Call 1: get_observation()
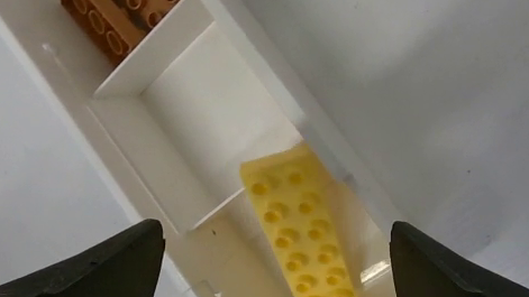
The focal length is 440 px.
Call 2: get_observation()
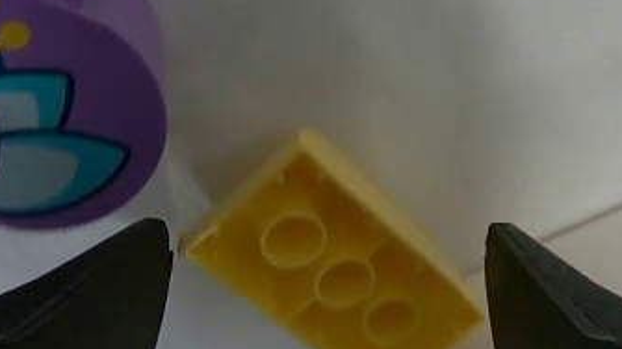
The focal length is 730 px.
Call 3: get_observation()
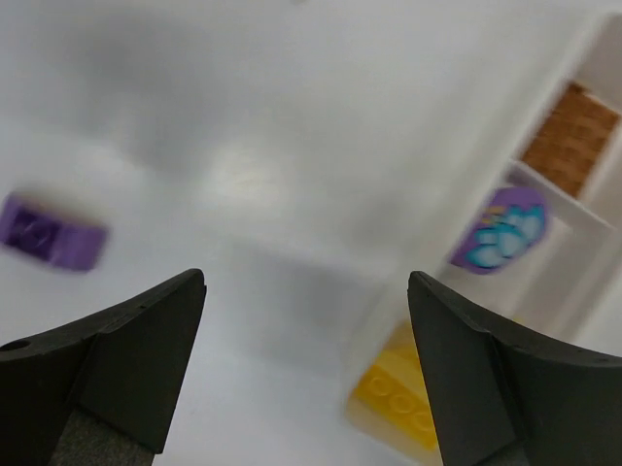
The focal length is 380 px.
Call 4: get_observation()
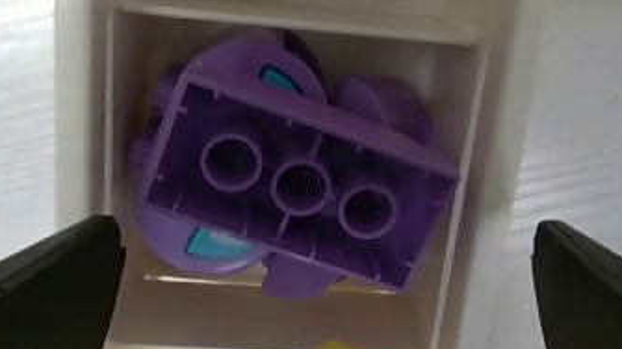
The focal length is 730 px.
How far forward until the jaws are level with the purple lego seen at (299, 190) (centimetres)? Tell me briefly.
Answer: 1.5 centimeters ahead.
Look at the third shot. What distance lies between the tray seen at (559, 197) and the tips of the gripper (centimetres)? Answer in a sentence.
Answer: It's 18.3 centimeters.
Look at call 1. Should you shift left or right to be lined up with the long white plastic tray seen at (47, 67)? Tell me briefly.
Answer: My answer: left.
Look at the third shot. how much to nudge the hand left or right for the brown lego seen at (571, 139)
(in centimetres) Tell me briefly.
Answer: Approximately 17.0 centimeters to the right.
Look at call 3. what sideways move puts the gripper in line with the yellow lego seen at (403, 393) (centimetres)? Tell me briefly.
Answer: Approximately 5.5 centimeters to the right.
